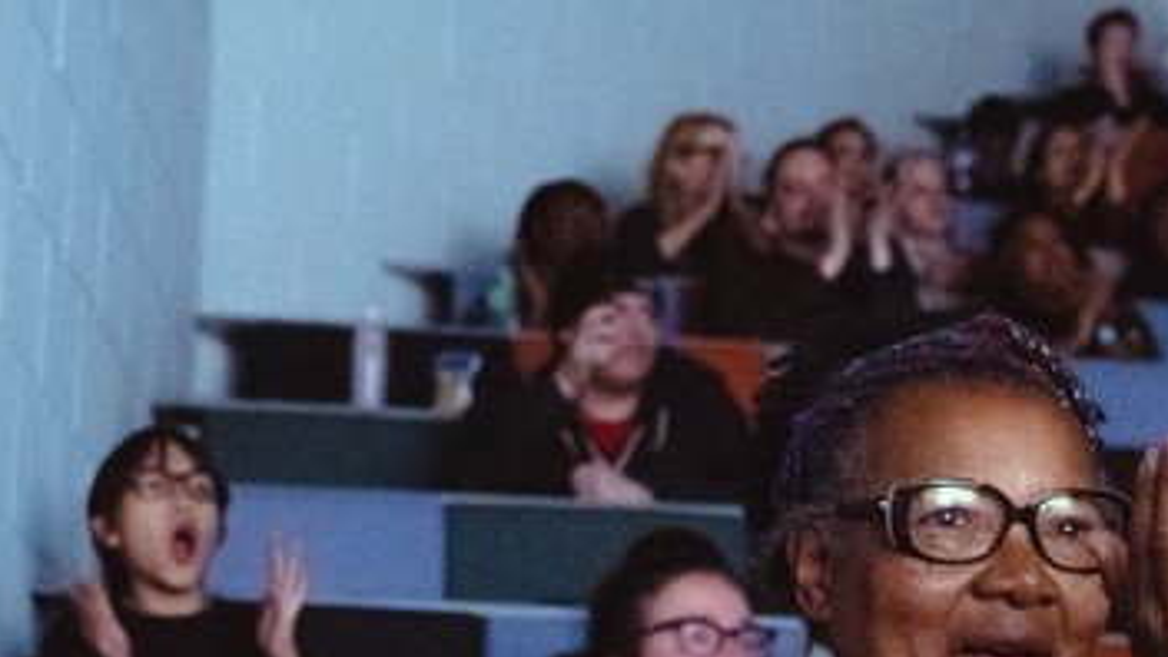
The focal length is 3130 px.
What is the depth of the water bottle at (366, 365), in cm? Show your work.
Edge pixels: (369, 308), (368, 411)
Real span ≈ 21.9 cm
Span in pixels = √((369 − 368)² + (411 − 308)²) = 103 px
Depth = focal length × real span / span in pixels = 3130 × 21.9 / 103 = 665.5 cm
